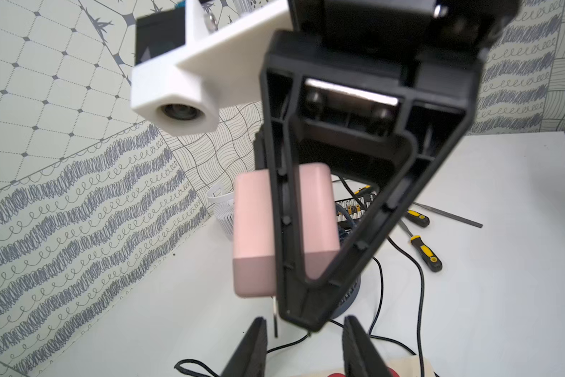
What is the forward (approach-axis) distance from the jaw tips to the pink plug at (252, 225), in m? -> roughly 0.017 m
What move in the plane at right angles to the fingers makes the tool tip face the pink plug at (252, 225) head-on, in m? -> left: 0.021 m / up: 0.035 m
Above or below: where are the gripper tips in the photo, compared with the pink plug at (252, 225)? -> below
